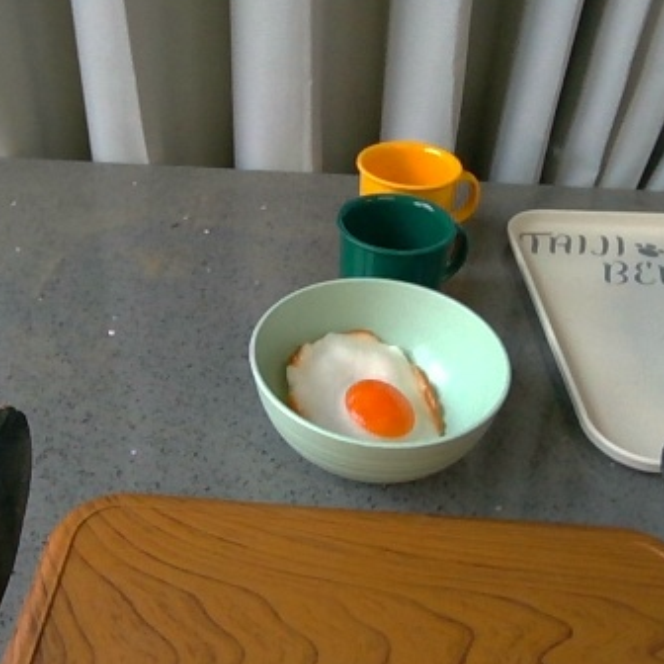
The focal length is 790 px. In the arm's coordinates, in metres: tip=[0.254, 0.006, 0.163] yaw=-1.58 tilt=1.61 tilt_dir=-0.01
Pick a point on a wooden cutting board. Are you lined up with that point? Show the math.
Wooden cutting board: pixel (176, 613)
Where the gripper would land if lowered straight down: below the picture
Offset right in the picture ~ -0.040 m
Offset up in the picture ~ 0.137 m
Picture right, in the arm's axes = (cos(yaw), sin(yaw)) = (cos(-1.58), sin(-1.58)) = (-0.009, -1.000)
Picture up, in the arm's axes = (-sin(yaw), cos(yaw)) = (1.000, -0.009)
Move = offset right * picture right + offset up * picture up = -0.040 * (-0.009, -1.000) + 0.137 * (1.000, -0.009) = (0.137, 0.039) m
Target = tip + move = (0.254, 0.006) + (0.137, 0.039) = (0.391, 0.045) m
Length of the move = sqrt(0.137**2 + 0.039**2) = 0.142 m
Lined up (within 0.02 m)? 0.142 >= 0.02, so no
